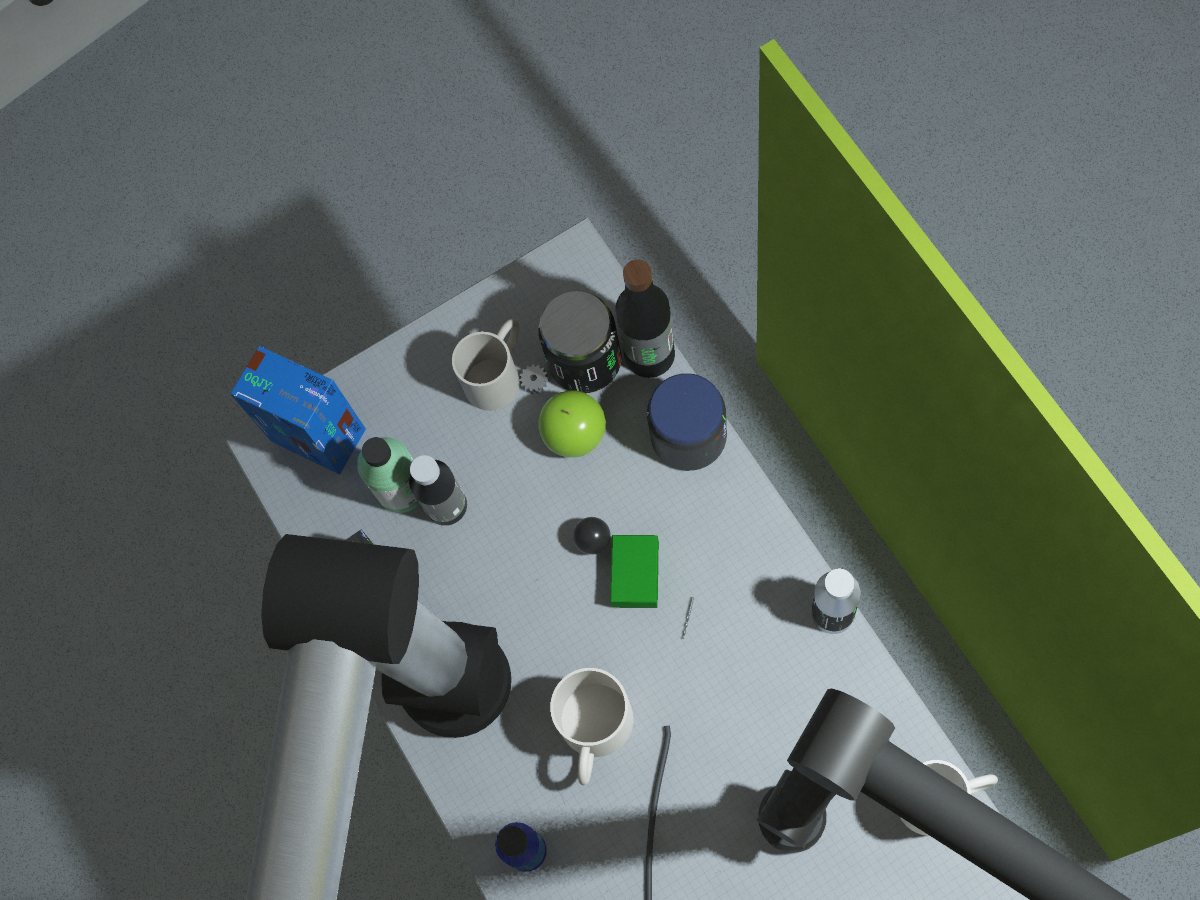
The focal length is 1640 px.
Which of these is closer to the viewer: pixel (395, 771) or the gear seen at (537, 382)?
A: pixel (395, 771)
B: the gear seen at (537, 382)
B
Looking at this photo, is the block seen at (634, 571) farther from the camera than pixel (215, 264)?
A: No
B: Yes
A
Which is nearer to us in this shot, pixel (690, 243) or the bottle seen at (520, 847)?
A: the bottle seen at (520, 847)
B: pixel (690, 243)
A
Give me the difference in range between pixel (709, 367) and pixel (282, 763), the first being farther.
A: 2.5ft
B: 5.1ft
B
